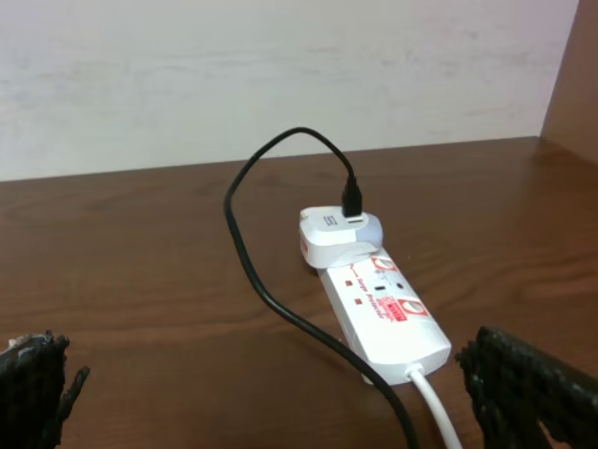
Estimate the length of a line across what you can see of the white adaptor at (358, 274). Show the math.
Physical span ~ 15.3 cm
Edge pixels: (318, 207), (414, 369)
Span in the image = sqrt((414 - 318)**2 + (369 - 207)**2) = 188 px
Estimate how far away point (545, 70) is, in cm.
61.7
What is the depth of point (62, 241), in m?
0.45
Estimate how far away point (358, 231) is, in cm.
34.1
